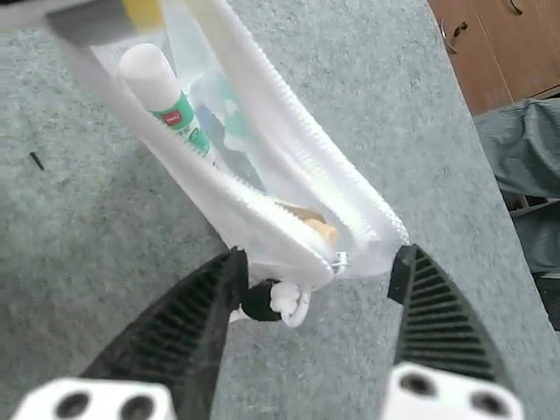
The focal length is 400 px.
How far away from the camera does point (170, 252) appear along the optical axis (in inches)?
11.14

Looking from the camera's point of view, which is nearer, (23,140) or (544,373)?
(23,140)

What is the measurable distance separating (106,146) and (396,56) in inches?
12.11

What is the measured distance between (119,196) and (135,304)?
0.242 feet

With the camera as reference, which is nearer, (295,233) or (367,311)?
(295,233)

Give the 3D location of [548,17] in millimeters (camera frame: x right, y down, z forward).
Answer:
(774, -527, 1116)

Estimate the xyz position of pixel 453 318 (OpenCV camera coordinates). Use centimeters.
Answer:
(4.3, 2.8, 9.6)

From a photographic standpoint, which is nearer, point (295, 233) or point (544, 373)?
point (295, 233)

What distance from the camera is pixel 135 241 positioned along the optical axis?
27.4 centimetres

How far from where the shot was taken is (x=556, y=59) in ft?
3.726

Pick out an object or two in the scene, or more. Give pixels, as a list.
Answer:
- stationery [167,92]

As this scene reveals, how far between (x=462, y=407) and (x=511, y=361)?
437 mm

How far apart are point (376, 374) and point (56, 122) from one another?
0.319 m

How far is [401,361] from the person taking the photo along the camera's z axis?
8.5cm

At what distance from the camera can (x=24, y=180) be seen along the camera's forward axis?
252mm

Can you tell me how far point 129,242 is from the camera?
0.892 ft

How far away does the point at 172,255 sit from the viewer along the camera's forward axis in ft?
0.929

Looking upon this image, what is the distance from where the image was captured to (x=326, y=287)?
1.109ft
